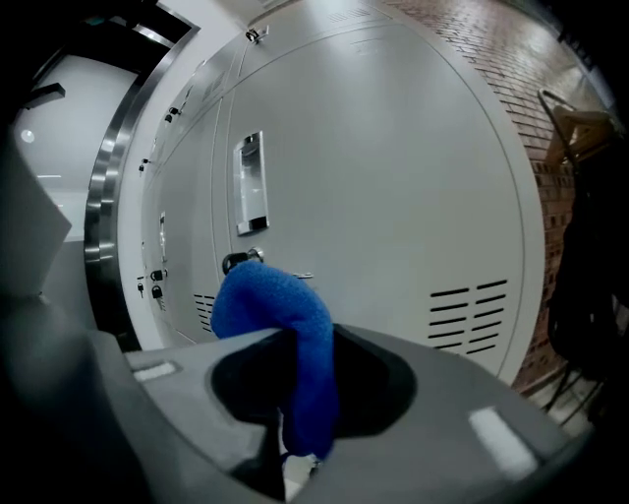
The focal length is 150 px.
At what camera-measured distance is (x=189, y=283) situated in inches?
8.01

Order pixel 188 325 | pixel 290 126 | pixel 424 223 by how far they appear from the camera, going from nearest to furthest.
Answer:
pixel 424 223 → pixel 290 126 → pixel 188 325

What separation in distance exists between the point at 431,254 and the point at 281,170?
139 millimetres

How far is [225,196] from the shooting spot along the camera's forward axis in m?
0.153

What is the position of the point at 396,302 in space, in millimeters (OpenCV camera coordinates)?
(60, 38, 98)

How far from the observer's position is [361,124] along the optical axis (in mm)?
95

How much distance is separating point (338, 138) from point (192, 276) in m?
0.269

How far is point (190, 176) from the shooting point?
0.615ft

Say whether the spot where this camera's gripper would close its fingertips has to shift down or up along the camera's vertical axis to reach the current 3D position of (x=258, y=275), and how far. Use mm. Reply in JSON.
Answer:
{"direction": "up", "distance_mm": 37}

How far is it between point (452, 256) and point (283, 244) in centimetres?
13.2

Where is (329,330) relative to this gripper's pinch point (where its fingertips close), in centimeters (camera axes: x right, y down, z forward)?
(1.7, 0.1, -1.2)

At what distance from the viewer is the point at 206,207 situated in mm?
168

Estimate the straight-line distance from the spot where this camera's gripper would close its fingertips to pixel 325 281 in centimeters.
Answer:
3.5

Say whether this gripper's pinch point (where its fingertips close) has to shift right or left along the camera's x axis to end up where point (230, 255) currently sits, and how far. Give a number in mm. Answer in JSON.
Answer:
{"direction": "left", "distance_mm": 62}

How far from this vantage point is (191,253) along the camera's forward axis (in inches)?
7.54

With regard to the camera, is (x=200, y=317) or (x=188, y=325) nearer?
(x=200, y=317)

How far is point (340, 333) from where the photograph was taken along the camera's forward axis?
0.090m

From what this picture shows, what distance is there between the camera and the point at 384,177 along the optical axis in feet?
0.310

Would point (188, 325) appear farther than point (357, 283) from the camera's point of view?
Yes

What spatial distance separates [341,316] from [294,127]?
175 mm

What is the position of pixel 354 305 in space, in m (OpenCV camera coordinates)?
(0.031, 0.042, 0.110)

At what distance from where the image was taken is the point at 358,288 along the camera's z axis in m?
0.108

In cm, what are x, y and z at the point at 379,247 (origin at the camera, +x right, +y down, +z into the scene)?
(4.6, -0.3, 10.0)

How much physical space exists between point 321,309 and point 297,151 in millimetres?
131

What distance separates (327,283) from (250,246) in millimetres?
85

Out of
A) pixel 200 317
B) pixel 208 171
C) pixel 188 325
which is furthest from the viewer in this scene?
pixel 188 325

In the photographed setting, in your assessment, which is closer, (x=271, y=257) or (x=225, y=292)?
(x=225, y=292)
